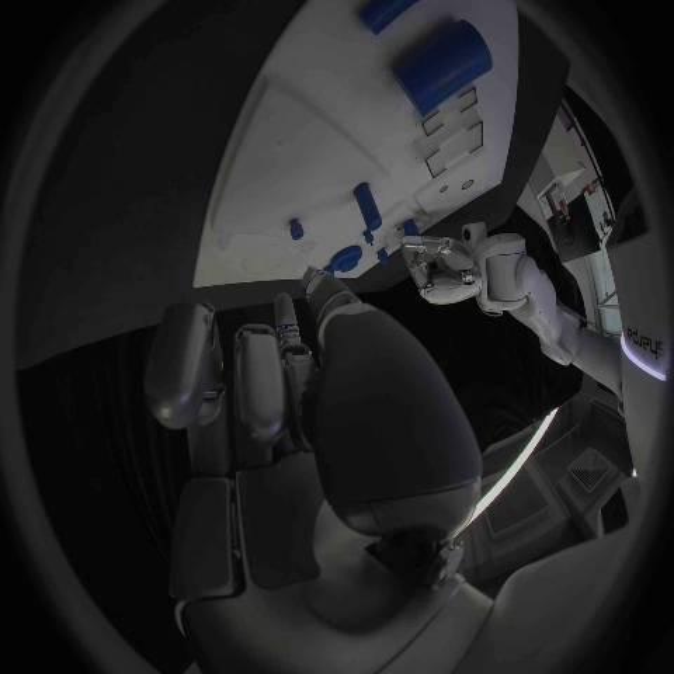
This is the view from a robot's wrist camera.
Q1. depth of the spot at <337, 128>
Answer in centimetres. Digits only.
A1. 10.6

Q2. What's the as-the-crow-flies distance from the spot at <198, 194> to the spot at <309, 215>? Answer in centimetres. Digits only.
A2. 10.7

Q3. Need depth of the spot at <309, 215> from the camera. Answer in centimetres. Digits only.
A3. 17.7

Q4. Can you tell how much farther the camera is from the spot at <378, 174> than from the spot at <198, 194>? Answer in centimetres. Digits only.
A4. 4.0

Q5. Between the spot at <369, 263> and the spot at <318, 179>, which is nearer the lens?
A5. spot at <318, 179>

